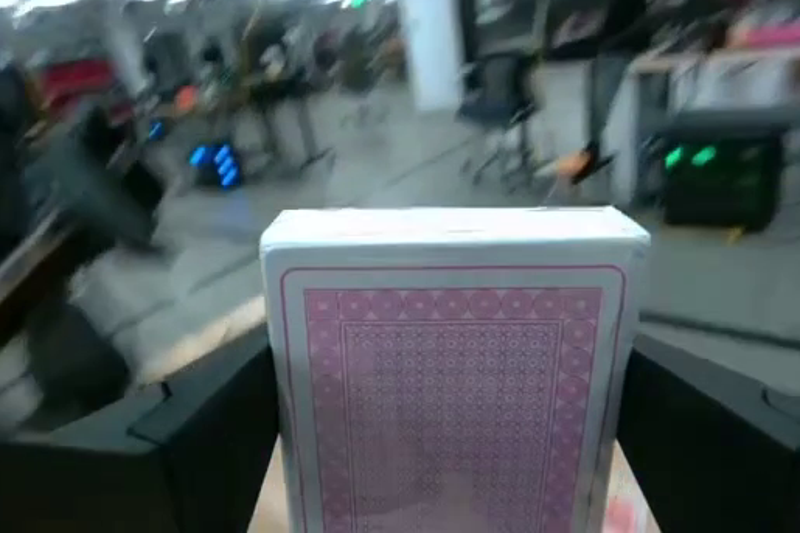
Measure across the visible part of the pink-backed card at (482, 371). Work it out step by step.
Physical size ≈ 6.2 cm
Endpoints: (278, 371), (622, 371)
Apparent size = 622 - 278 = 344 px
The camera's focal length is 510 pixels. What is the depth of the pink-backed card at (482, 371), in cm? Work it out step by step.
Depth = focal length × physical size / apparent size = 510 × 6.2 / 344 = 9.2 cm
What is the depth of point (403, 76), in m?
5.482
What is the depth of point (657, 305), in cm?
214.4
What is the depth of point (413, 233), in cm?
8.7
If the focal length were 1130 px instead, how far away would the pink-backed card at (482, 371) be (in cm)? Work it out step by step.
Depth = focal length × physical size / apparent size = 1130 × 6.2 / 344 = 20.4 cm
